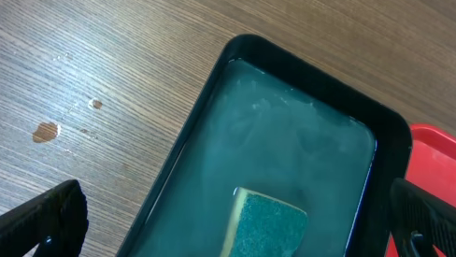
Figure out whether the green sponge lies left or right of the hand. right
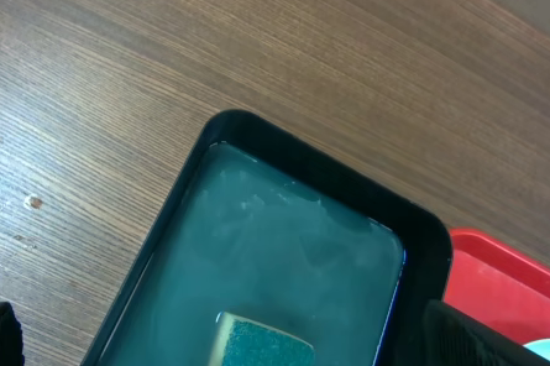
Figure out whether the green sponge lies left or right of the hand. right
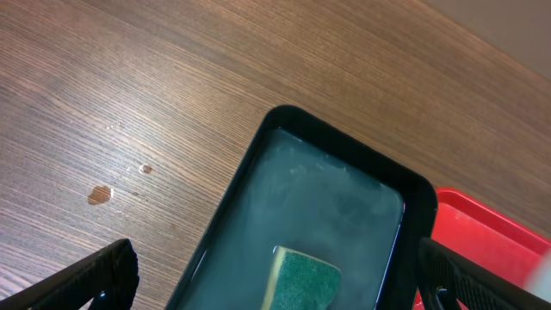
Figure out whether the green sponge lies left or right of the hand. right
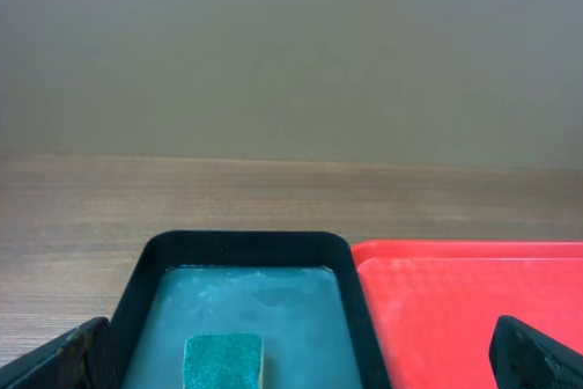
Figure out whether the green sponge lies left or right of the hand. left
